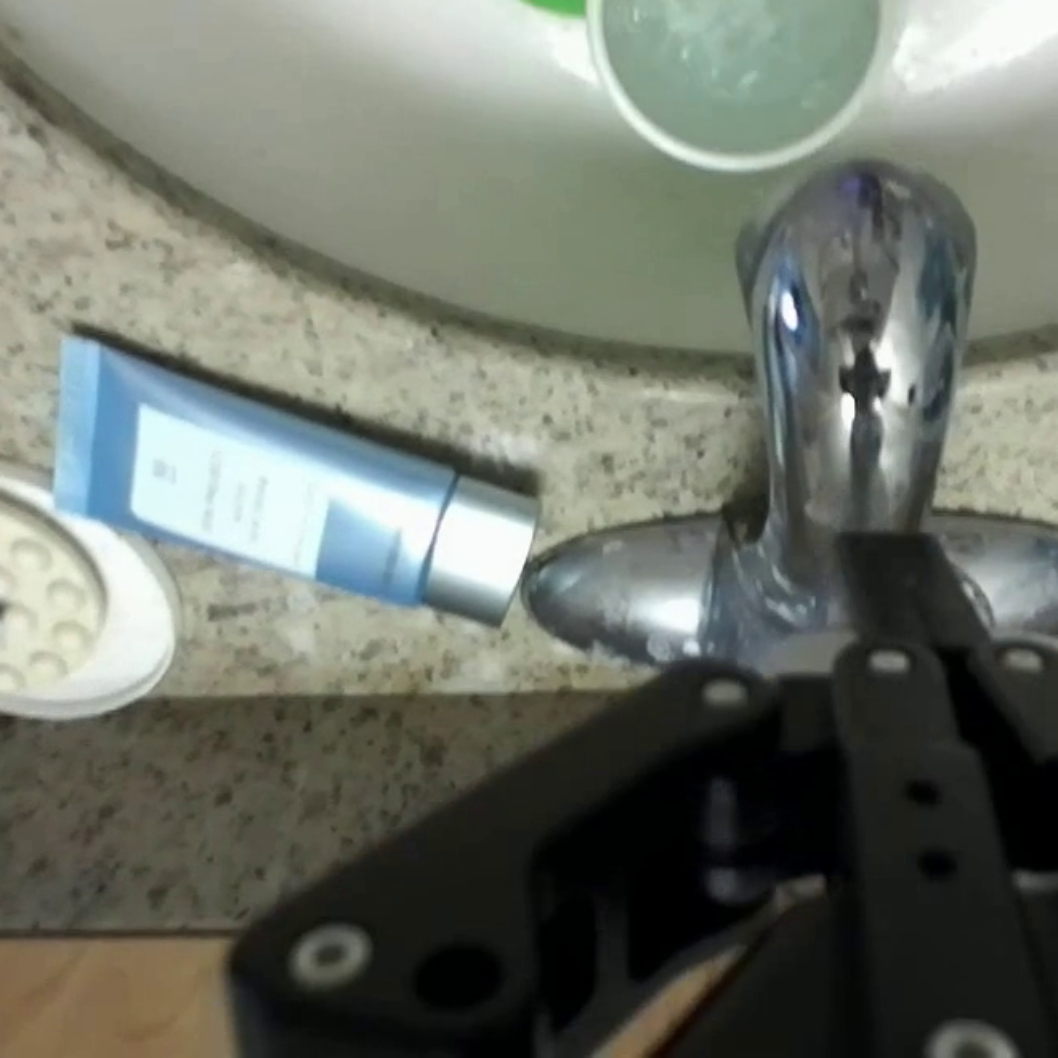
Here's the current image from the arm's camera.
The real-world length of the blue tube comes to approximately 12 centimeters.
Taking depth into account, the blue tube at (276,483) and the chrome tap at (861,353) are 16 centimeters apart.
In terms of distance to the camera, between the chrome tap and the blue tube the larger belongs to the blue tube.
